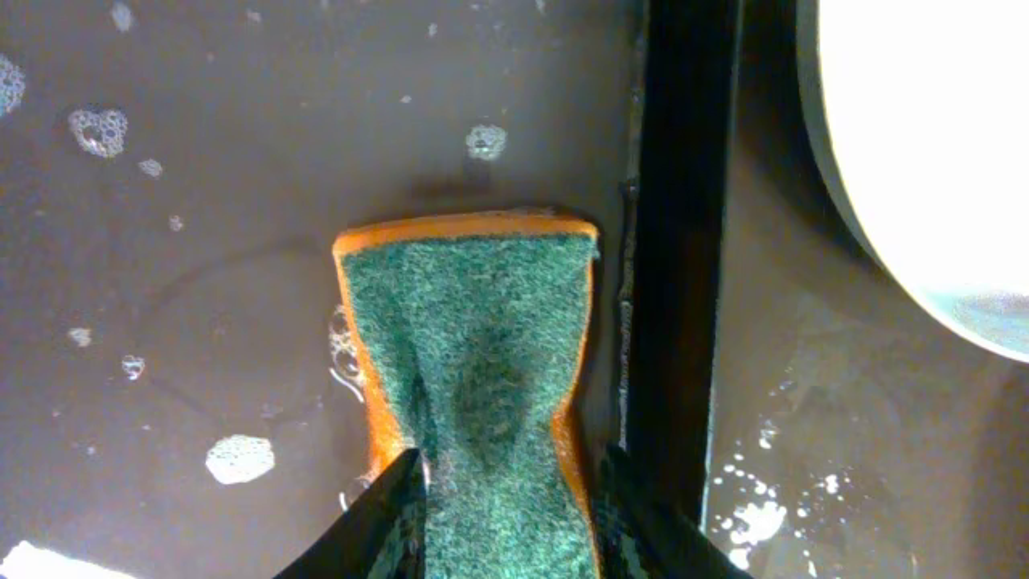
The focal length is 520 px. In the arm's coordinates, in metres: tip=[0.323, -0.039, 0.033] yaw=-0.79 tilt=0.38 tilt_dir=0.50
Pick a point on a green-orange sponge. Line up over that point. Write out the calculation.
Green-orange sponge: at (478, 344)
Spot straight below the gripper: (500, 429)
Gap right in the picture ≈ -0.005 m
Gap up in the picture ≈ 0.019 m
Picture right, in the arm's axes = (cos(yaw), sin(yaw)) = (cos(-0.79), sin(-0.79)) = (0.704, -0.710)
Picture up, in the arm's axes = (-sin(yaw), cos(yaw)) = (0.710, 0.704)
Move = gap right × picture right + gap up × picture up = -0.005 × (0.704, -0.710) + 0.019 × (0.710, 0.704) = (0.010, 0.017) m
New position = tip + move = (0.323, -0.039) + (0.010, 0.017) = (0.333, -0.022) m
Length of the move = √(0.010² + 0.017²) = 0.01972 m
Lined up to begin with (within 0.02 m)? 0.01972 < 0.02, so yes
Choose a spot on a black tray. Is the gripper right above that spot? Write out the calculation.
Black tray: at (145, 338)
Spot straight below the gripper: (500, 429)
Gap right in the picture ≈ -0.081 m
Gap up in the picture ≈ 0.019 m
Picture right, in the arm's axes = (cos(yaw), sin(yaw)) = (cos(-0.79), sin(-0.79)) = (0.704, -0.710)
Picture up, in the arm's axes = (-sin(yaw), cos(yaw)) = (0.710, 0.704)
Move = gap right × picture right + gap up × picture up = -0.081 × (0.704, -0.710) + 0.019 × (0.710, 0.704) = (-0.044, 0.071) m
New position = tip + move = (0.323, -0.039) + (-0.044, 0.071) = (0.279, 0.032) m
Length of the move = √((-0.044)² + 0.071²) = 0.084 m
Lined up (within 0.02 m)? 0.084 ≥ 0.02, so no
